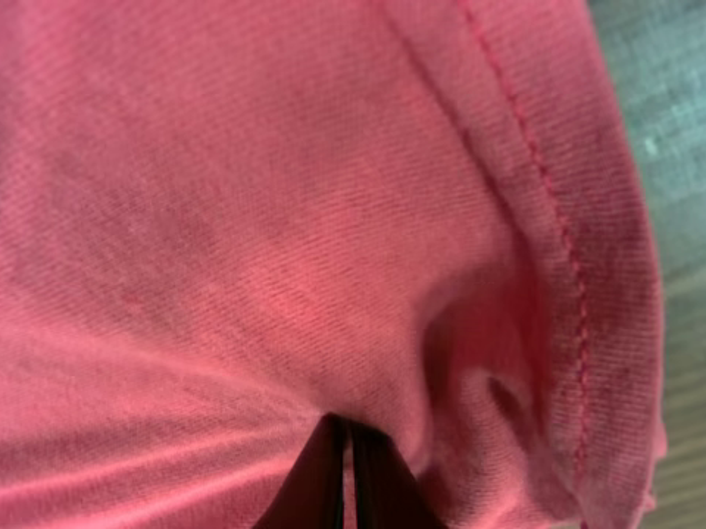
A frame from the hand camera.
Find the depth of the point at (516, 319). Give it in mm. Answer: 84 mm
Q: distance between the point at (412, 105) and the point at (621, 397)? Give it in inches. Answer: 2.5 in
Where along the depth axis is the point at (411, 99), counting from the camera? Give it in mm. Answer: 68 mm
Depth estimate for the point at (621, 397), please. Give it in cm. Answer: 8.5 cm
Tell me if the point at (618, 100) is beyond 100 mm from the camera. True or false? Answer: false
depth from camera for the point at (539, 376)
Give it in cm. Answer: 8.7 cm
